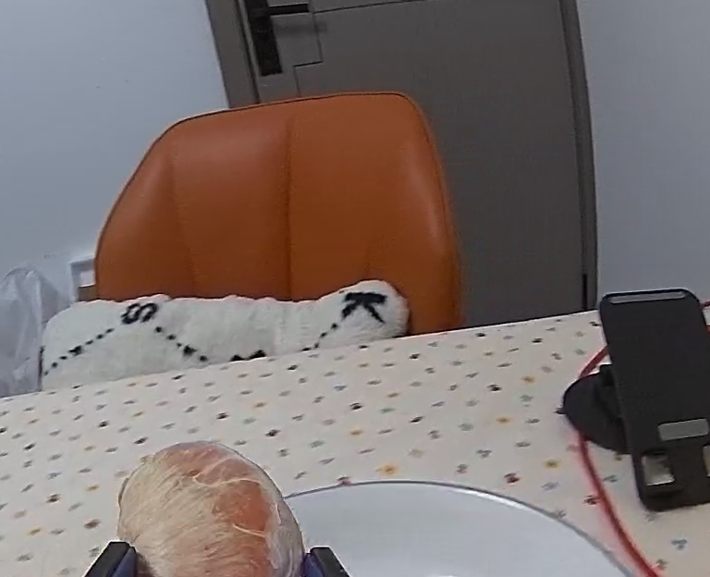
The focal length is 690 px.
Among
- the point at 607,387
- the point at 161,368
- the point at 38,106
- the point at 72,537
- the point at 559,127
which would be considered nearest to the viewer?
the point at 72,537

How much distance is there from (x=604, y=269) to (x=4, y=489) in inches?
63.72

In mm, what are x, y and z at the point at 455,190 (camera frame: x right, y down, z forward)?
(256, -250, 1728)

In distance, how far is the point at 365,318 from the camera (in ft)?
2.24

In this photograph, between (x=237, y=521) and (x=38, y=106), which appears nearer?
(x=237, y=521)

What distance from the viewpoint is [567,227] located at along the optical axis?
177.8 cm

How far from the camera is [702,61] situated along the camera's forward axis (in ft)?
3.54

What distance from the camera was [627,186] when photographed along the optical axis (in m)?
1.52

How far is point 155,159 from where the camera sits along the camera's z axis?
0.86 metres

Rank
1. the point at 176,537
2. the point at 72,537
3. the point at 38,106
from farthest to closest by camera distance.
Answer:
1. the point at 38,106
2. the point at 72,537
3. the point at 176,537

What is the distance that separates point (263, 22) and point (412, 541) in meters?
1.49

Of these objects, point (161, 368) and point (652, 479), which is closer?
point (652, 479)

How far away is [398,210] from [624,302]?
386 mm

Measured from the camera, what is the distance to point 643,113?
4.462 ft

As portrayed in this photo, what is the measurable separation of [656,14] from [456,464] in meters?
1.19

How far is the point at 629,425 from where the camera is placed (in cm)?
32.4

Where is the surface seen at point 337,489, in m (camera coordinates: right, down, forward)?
(-0.006, 0.086, 0.288)

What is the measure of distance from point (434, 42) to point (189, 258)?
3.321 ft

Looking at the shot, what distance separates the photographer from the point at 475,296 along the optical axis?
6.002 ft

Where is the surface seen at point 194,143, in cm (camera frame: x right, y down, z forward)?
(-19.8, -18.8, 85.5)

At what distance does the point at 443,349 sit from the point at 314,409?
11.1 centimetres

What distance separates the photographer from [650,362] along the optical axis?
0.34m

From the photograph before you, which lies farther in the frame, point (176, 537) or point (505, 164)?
point (505, 164)
